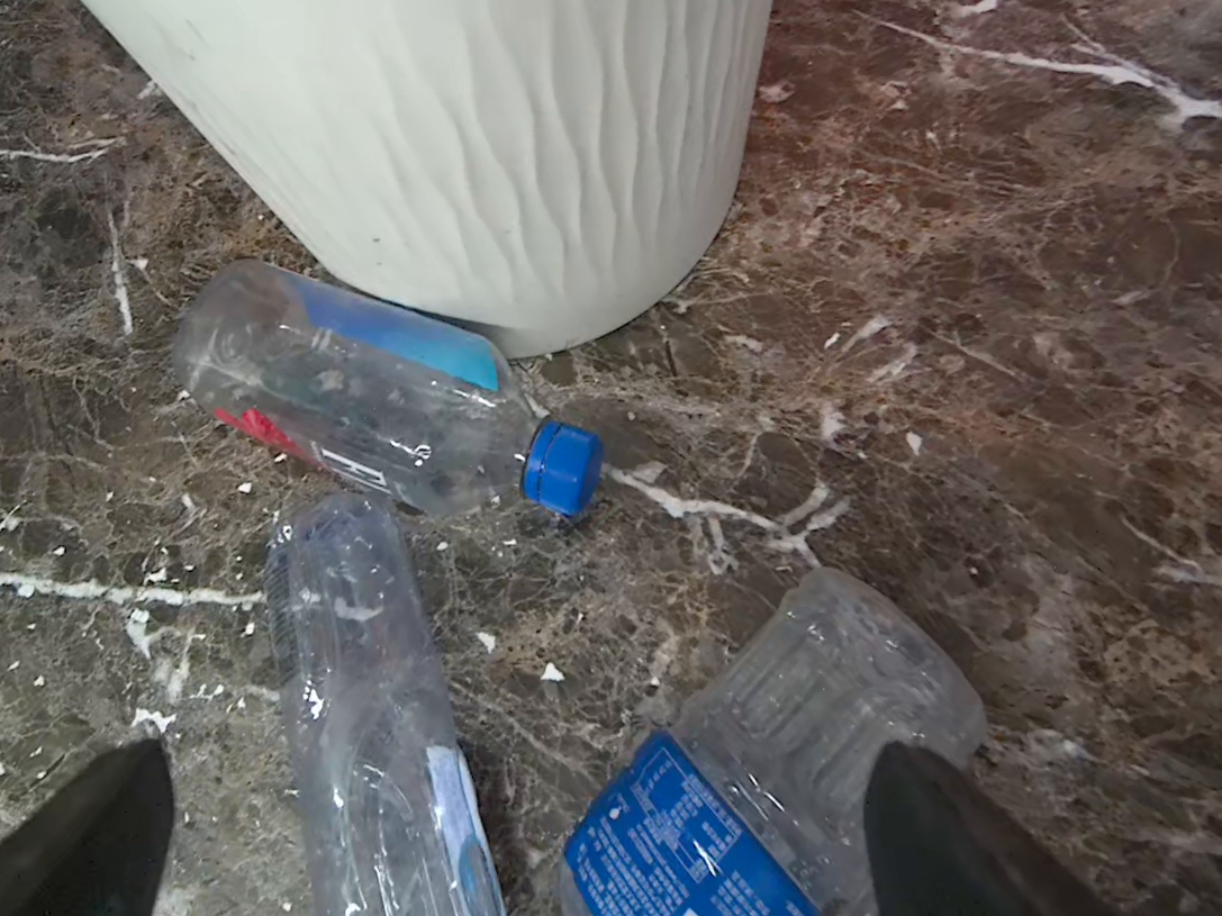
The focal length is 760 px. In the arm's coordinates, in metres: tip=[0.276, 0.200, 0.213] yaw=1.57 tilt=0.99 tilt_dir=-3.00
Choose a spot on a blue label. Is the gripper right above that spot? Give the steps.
Blue label: at (704, 913)
Spot straight below the gripper: (615, 798)
Error right in the picture ≈ 0.022 m
Error up in the picture ≈ -0.025 m
Picture right, in the arm's axes = (cos(yaw), sin(yaw)) = (cos(1.57), sin(1.57)) = (0.001, 1.000)
Picture up, in the arm's axes = (-sin(yaw), cos(yaw)) = (-1.000, 0.001)
Move = error right × picture right + error up × picture up = 0.022 × (0.001, 1.000) + (-0.025) × (-1.000, 0.001) = (0.025, 0.022) m
New position = tip + move = (0.276, 0.200) + (0.025, 0.022) = (0.301, 0.222) m
Length of the move = √(0.025² + 0.022²) = 0.033 m
Lined up (within 0.02 m)? 0.033 ≥ 0.02, so no
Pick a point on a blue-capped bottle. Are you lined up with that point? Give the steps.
Blue-capped bottle: at (381, 393)
Spot straight below the gripper: (615, 798)
Error right in the picture ≈ -0.077 m
Error up in the picture ≈ 0.126 m
Picture right, in the arm's axes = (cos(yaw), sin(yaw)) = (cos(1.57), sin(1.57)) = (0.001, 1.000)
Picture up, in the arm's axes = (-sin(yaw), cos(yaw)) = (-1.000, 0.001)
Move = error right × picture right + error up × picture up = -0.077 × (0.001, 1.000) + 0.126 × (-1.000, 0.001) = (-0.126, -0.077) m
New position = tip + move = (0.276, 0.200) + (-0.126, -0.077) = (0.150, 0.123) m
Length of the move = √((-0.126)² + (-0.077)²) = 0.148 m
Lined up (within 0.02 m)? 0.148 ≥ 0.02, so no
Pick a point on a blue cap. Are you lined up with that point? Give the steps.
Blue cap: at (561, 472)
Spot straight below the gripper: (615, 798)
Error right in the picture ≈ -0.013 m
Error up in the picture ≈ 0.097 m
Picture right, in the arm's axes = (cos(yaw), sin(yaw)) = (cos(1.57), sin(1.57)) = (0.001, 1.000)
Picture up, in the arm's axes = (-sin(yaw), cos(yaw)) = (-1.000, 0.001)
Move = error right × picture right + error up × picture up = -0.013 × (0.001, 1.000) + 0.097 × (-1.000, 0.001) = (-0.097, -0.013) m
New position = tip + move = (0.276, 0.200) + (-0.097, -0.013) = (0.179, 0.187) m
Length of the move = √((-0.097)² + (-0.013)²) = 0.098 m
Lined up (within 0.02 m)? 0.098 ≥ 0.02, so no
